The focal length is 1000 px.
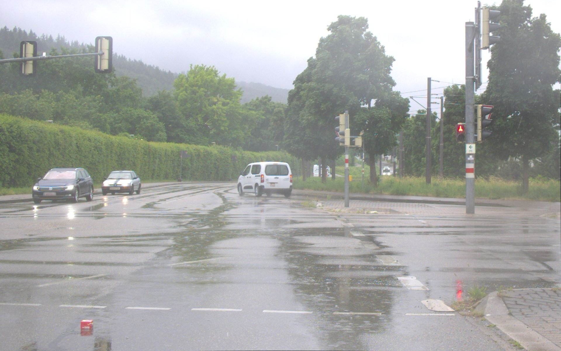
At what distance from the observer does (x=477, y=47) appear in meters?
31.6

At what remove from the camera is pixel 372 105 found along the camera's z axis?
52695mm

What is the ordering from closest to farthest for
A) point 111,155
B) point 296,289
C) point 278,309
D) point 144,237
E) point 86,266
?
point 278,309
point 296,289
point 86,266
point 144,237
point 111,155

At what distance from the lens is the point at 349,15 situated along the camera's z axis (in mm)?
54404

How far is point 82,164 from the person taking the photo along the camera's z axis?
66.3 meters

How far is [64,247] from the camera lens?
17748 mm

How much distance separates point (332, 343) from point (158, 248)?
956cm

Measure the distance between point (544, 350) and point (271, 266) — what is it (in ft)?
23.1

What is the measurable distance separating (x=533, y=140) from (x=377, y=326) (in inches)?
1483

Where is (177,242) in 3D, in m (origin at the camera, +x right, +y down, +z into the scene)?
(-1.92, 1.33, 18.97)

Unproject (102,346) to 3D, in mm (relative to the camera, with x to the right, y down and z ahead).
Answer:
(-1449, 1429, 8245)

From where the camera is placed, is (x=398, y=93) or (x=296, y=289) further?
(x=398, y=93)

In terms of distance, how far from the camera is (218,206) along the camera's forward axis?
35.6m

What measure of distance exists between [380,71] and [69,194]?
18738mm

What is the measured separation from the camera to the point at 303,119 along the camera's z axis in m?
63.8

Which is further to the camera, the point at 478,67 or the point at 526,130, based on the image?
the point at 526,130

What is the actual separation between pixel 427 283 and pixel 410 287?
0.57 metres

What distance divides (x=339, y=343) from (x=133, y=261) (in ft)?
25.0

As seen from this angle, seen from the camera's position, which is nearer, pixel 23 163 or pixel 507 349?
pixel 507 349

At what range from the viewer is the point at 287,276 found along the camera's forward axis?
13495 mm

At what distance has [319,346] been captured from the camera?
801 centimetres

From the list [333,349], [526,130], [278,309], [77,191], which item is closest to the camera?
[333,349]

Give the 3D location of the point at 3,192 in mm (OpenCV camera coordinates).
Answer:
(-12536, 945, 45666)
